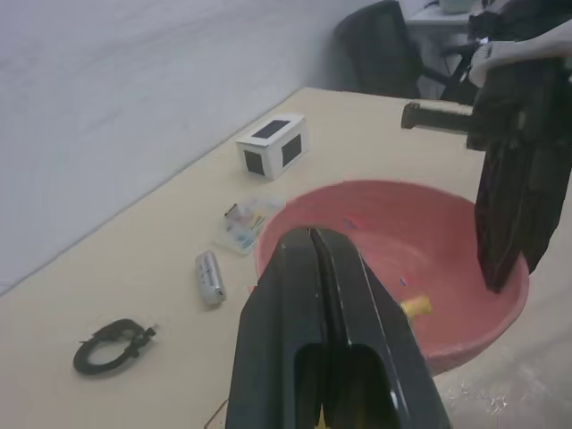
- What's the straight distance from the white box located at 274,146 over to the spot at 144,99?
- roughly 9.6 inches
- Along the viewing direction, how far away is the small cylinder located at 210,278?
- Approximately 15.1 inches.
